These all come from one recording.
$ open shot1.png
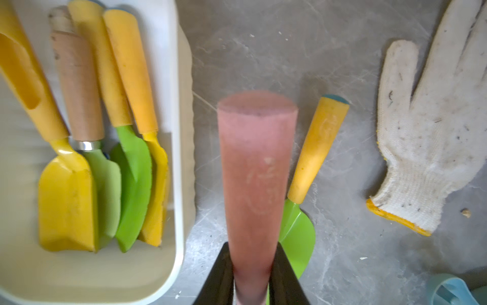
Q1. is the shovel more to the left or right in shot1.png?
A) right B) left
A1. B

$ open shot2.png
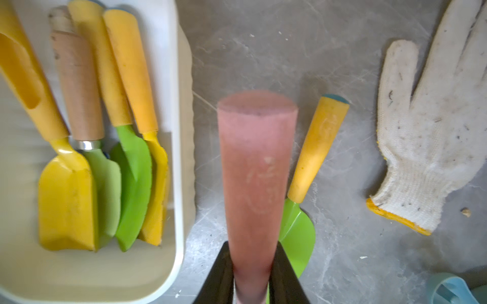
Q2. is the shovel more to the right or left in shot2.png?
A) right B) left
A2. B

